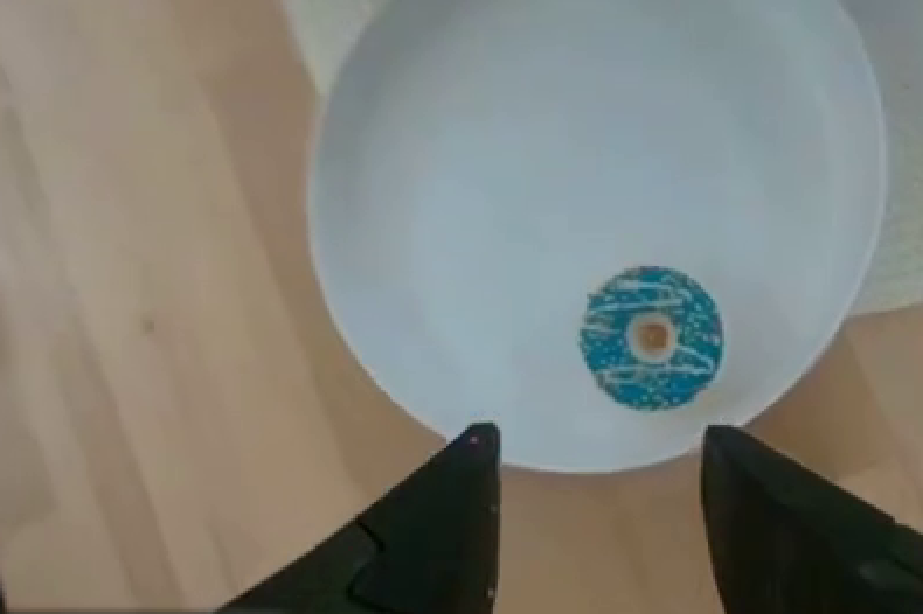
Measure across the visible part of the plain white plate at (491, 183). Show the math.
Physical span ~ 19.9 cm
Edges: (309, 199), (884, 199)
Span in the image = 884 - 309 = 575 px
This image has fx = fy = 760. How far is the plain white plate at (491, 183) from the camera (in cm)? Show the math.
Distance = focal length * physical span / span in the image = 760 * 19.9 / 575 = 26.3 cm
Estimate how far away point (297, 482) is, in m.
0.304
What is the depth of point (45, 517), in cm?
33.8
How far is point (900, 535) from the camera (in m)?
0.070
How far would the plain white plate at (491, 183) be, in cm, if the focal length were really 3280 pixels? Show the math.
Distance = focal length * physical span / span in the image = 3280 * 19.9 / 575 = 113.5 cm
